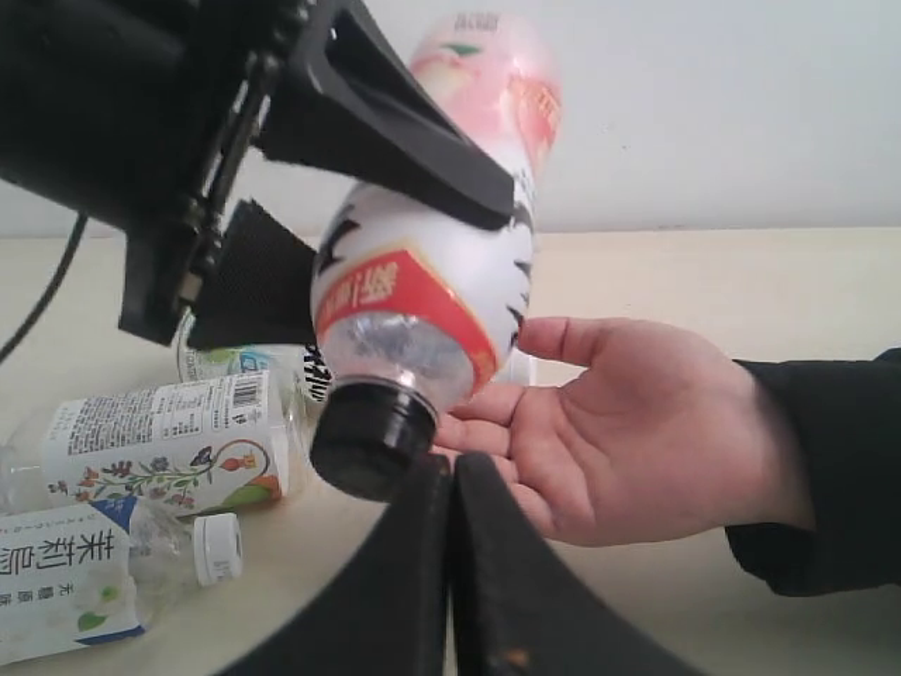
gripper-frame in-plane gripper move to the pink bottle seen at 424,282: Left 4 mm, then up 23 mm
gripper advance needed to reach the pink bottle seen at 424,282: 50 mm
